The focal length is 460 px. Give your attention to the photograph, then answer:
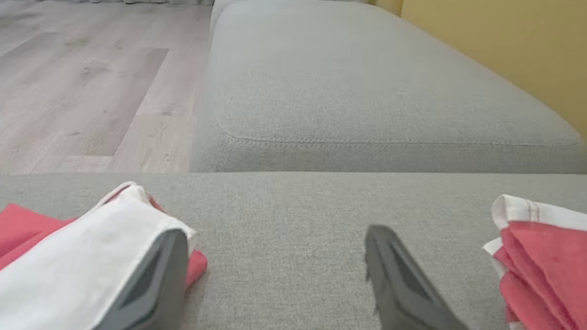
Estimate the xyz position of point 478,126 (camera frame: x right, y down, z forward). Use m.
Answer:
(0.253, -0.052, 0.644)

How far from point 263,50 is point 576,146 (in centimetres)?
54.2

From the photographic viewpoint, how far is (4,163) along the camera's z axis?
1.173 meters

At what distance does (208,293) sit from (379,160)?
0.384 meters

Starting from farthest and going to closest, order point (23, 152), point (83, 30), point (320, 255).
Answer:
point (83, 30) → point (23, 152) → point (320, 255)

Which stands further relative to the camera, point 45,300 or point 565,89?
point 565,89

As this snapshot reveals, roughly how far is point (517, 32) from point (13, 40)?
92.60 inches

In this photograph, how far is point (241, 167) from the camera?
1.927ft

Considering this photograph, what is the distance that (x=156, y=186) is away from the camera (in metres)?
0.398

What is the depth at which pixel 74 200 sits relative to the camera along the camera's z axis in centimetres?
36.9

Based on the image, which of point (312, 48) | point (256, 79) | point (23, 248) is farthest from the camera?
point (312, 48)

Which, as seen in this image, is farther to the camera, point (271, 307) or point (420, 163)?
point (420, 163)

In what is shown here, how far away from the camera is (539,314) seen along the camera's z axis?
0.204 m

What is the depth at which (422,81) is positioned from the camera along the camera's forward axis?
734mm

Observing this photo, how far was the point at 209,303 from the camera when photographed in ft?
0.851

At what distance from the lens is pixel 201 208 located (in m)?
0.358

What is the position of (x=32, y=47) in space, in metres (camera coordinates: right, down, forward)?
(-1.264, -0.573, 2.204)

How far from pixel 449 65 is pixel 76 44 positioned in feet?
6.631

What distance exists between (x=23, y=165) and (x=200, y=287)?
1.114m

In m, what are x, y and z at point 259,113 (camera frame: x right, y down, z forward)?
(-0.046, -0.069, 0.629)

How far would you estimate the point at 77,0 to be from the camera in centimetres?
343.3

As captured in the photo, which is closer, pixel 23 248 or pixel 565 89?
pixel 23 248

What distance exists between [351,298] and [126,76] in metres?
1.811
